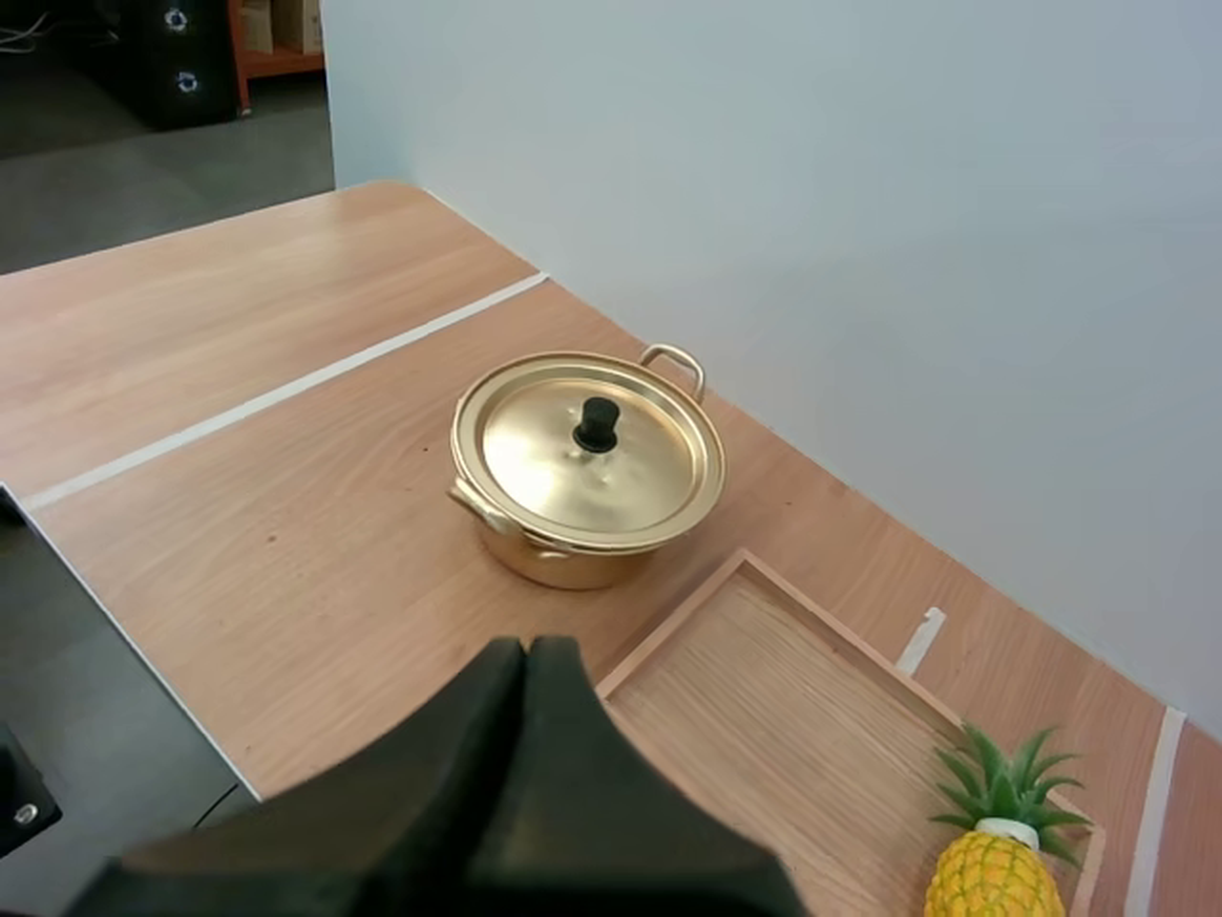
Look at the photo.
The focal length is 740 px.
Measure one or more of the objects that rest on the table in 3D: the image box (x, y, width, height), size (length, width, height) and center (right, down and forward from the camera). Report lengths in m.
1. gold pot with lid: [449, 344, 277, 244], [0.309, 0.163, 0.099], [0.016, -0.018, 0.511] m

